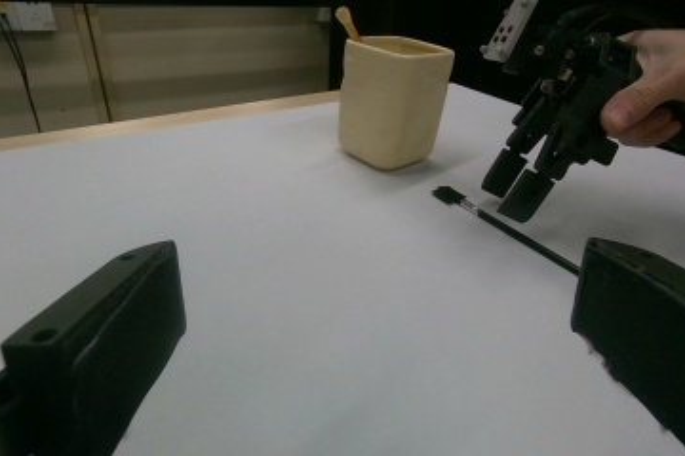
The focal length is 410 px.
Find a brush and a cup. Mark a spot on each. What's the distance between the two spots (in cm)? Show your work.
Brush: at (505, 227), depth ~ 33.9 cm
Cup: at (394, 101), depth ~ 36.3 cm
Offset across the image ~ 14.1 cm
Depth offset = 36.3 - 33.9 = 2.4 cm
Total distance = sqrt(offset across the image**2 + depth offset**2) = sqrt(14.1**2 + 2.4**2) = 14.3 cm
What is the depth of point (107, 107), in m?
1.371
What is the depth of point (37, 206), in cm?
30.4
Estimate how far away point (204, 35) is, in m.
1.462
